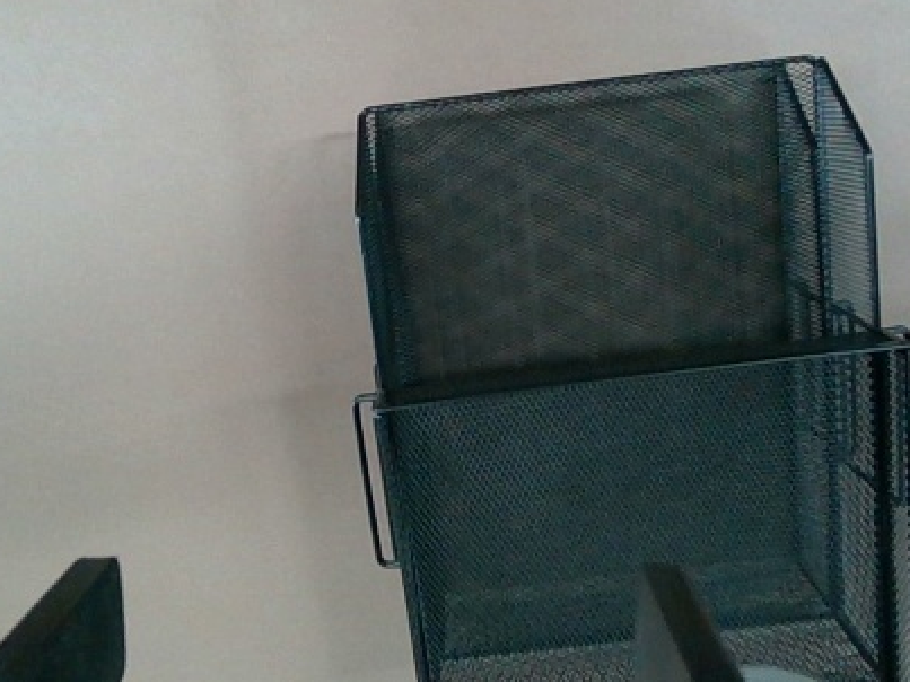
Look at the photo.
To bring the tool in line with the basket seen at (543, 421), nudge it right.
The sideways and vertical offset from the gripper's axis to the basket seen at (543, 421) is 7.6 centimeters to the right and 8.2 centimeters down.
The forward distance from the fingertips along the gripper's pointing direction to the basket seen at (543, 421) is 38.2 centimeters.
